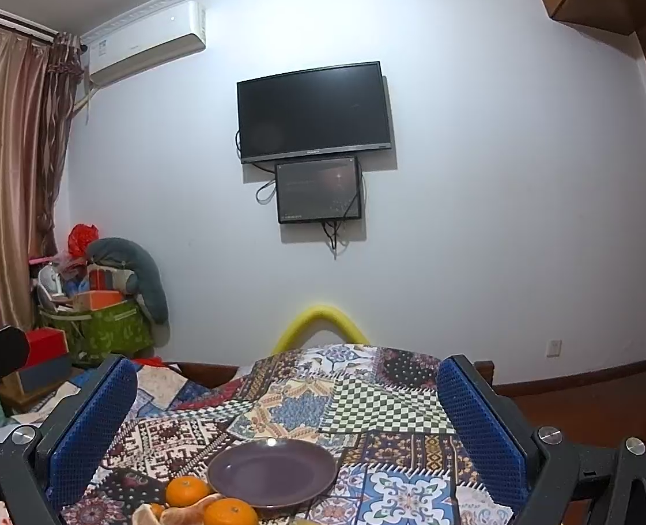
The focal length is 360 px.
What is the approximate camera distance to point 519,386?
1.62 m

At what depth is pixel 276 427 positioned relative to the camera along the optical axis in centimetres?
63.7

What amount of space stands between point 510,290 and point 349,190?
3.041 ft

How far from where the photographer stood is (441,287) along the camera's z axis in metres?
1.64

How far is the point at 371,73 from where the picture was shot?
1.50 m

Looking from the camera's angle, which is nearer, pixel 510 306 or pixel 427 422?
pixel 427 422

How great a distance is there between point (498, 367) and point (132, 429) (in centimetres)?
168.4

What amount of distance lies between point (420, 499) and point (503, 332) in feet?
4.69

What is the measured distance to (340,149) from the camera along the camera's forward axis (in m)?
1.56

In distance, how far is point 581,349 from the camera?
1.55 metres

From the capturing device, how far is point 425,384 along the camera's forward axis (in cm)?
77.8

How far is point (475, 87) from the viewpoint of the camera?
1486 mm

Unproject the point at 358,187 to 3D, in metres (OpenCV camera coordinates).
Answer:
(0.160, -0.334, 1.572)

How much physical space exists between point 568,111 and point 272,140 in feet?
5.10

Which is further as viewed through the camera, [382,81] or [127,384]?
[382,81]

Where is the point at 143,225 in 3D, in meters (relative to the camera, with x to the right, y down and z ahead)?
(-1.021, -0.212, 1.847)

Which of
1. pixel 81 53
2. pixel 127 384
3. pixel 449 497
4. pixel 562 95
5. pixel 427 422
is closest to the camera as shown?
pixel 127 384

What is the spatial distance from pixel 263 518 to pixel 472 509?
10.98 inches

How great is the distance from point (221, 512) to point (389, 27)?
1954 mm

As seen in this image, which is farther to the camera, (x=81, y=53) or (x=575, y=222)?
(x=81, y=53)

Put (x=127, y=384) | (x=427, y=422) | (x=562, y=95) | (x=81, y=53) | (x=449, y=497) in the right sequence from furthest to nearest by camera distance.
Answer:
1. (x=81, y=53)
2. (x=562, y=95)
3. (x=427, y=422)
4. (x=449, y=497)
5. (x=127, y=384)

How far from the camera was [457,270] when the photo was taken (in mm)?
1613

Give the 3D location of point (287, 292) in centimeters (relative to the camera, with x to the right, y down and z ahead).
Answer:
(-17.3, 14.8, 175.7)
